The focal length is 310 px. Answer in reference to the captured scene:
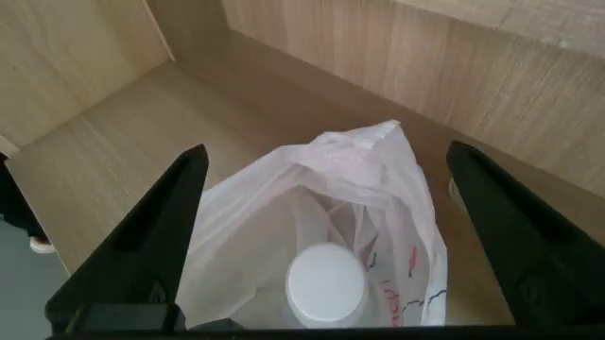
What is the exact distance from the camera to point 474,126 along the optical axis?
1.322 ft

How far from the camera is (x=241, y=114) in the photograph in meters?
0.499

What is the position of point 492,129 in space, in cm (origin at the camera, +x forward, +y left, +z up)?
(38.8, -24.3, 5.0)

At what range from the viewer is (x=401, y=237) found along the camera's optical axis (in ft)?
0.976

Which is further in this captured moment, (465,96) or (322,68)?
(322,68)

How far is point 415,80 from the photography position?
0.423 meters

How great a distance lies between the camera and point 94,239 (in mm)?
383

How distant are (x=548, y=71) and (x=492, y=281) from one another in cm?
22.0

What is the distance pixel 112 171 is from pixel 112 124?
0.361 ft

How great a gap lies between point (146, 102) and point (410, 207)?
1.590ft

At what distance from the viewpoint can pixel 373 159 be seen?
0.271m

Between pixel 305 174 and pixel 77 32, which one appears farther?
pixel 77 32

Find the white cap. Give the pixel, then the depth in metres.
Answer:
(325, 282), 0.133 metres

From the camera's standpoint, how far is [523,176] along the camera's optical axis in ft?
1.243

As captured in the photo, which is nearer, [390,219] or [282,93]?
[390,219]

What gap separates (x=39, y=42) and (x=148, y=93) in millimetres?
161

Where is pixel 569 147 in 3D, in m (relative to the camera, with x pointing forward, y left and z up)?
(0.337, -0.298, 0.023)

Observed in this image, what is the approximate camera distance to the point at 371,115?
1.528ft

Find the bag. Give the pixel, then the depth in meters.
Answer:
[379,179], 0.292 meters
